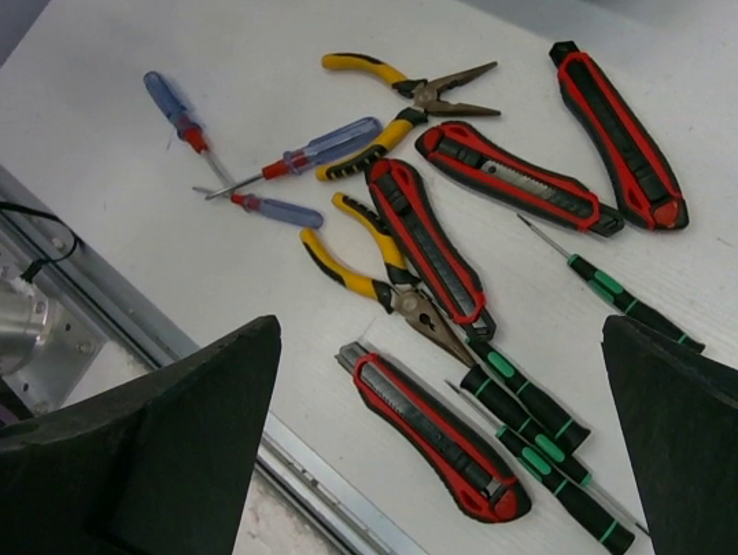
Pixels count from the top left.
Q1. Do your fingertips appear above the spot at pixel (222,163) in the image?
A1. No

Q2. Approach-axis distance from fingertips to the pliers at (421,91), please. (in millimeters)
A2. 281 mm

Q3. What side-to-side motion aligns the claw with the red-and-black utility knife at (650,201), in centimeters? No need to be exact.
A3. Right by 13 cm

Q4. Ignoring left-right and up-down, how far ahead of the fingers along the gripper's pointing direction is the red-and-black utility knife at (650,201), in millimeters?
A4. 166 mm

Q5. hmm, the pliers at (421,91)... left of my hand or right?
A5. Left

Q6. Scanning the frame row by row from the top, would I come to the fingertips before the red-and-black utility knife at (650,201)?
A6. No

